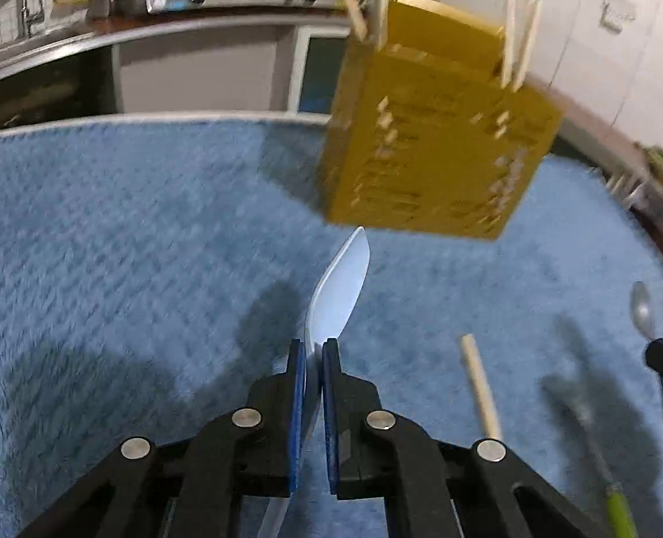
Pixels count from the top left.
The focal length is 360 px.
* **depth of pixel (343, 408):** 83 millimetres.
* **pixel (445, 185) camera depth:** 238 millimetres.
* **pixel (603, 193) depth estimate:** 457 millimetres.
* **measured depth of pixel (272, 3):** 886 millimetres.
